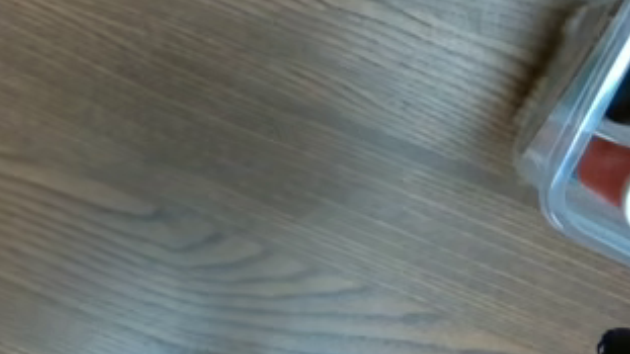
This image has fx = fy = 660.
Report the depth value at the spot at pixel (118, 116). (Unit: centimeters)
39
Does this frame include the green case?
Nope.
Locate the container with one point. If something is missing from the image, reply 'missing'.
(576, 136)
